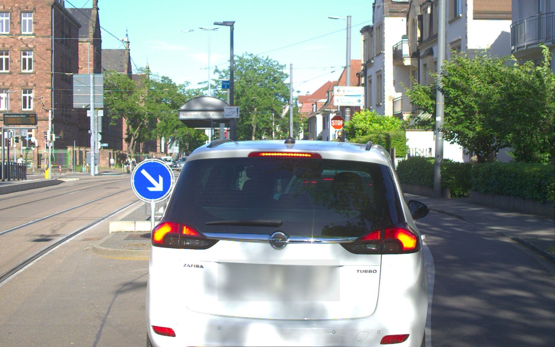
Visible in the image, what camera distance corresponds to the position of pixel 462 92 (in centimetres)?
3439

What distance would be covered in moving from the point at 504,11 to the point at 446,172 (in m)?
17.8

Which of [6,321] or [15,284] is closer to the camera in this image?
[6,321]

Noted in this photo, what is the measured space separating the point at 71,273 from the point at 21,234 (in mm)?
6879

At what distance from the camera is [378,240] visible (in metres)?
5.74

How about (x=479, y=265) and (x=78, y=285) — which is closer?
(x=78, y=285)

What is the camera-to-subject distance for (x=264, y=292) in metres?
5.94

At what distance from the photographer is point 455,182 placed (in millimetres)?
34273

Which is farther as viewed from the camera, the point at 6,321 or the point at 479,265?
the point at 479,265

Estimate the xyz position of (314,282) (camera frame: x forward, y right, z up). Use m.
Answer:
(5.92, 0.24, -0.67)

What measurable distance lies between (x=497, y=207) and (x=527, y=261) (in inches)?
529

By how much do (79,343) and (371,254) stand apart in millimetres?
3253

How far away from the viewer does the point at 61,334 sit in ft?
27.9

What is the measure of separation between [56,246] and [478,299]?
26.9ft

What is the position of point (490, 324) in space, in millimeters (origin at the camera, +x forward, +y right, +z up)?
(9527, 2062, -1478)

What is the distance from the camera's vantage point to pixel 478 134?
3425 cm

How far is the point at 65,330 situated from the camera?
8.71 meters

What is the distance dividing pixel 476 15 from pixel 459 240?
32693 millimetres

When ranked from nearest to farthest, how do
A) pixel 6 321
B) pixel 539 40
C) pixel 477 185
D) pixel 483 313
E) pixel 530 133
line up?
pixel 6 321
pixel 483 313
pixel 530 133
pixel 477 185
pixel 539 40

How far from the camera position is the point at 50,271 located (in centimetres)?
1305

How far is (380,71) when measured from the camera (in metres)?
72.8

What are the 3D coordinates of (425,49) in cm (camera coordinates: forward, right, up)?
(6397, 971, 775)

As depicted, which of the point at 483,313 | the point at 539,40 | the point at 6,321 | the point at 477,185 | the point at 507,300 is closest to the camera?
the point at 6,321
